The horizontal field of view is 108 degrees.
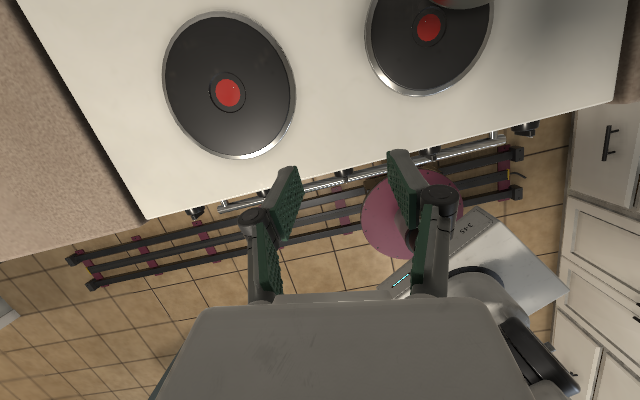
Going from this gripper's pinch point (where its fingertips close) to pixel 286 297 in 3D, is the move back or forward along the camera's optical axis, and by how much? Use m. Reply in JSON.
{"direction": "back", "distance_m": 0.087}

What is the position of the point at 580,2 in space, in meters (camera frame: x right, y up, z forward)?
(0.317, 0.241, 0.286)

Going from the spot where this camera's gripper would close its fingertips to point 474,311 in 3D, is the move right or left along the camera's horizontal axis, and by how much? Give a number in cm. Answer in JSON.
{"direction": "right", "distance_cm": 1.9}

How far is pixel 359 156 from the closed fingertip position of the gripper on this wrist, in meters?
0.221

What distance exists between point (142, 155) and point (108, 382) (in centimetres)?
293.2

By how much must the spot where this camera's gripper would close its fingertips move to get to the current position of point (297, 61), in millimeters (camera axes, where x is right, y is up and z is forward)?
(-46, 178, 166)

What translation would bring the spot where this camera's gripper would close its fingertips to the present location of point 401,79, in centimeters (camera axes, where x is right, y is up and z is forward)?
(9.5, 15.0, 16.1)

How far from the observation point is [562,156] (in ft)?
4.017

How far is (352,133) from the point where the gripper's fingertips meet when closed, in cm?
21.8

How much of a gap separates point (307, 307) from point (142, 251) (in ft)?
6.322

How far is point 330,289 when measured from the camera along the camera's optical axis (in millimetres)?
1614

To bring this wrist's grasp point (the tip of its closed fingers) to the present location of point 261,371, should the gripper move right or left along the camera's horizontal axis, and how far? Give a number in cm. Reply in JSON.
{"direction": "left", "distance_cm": 2.8}

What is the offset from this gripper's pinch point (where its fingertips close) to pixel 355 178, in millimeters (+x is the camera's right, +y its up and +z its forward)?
(63, 34, 359)

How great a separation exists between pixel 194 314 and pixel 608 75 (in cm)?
221.5

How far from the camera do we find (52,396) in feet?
7.345

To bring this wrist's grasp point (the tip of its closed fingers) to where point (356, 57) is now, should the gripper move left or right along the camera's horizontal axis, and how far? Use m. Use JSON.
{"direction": "right", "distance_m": 0.034}

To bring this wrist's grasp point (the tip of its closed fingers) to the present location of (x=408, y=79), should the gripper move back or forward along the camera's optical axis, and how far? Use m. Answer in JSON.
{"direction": "forward", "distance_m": 0.160}

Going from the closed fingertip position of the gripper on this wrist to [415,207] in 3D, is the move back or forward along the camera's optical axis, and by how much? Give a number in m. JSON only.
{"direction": "back", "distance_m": 0.041}

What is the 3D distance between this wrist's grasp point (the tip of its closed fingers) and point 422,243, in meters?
0.079

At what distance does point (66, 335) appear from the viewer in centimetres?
191.2
